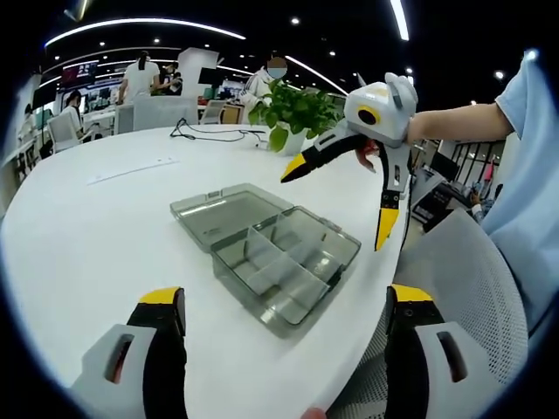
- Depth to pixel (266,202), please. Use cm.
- Roughly 31.5 centimeters from the viewpoint.
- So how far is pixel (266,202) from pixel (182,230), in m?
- My estimate is 0.146 meters.
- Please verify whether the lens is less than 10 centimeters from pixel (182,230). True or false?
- false
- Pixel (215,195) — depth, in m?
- Roughly 0.292 meters from the viewpoint.
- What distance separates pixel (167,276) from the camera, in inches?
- Close to 6.8 inches.
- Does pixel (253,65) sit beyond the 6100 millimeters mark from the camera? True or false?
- false
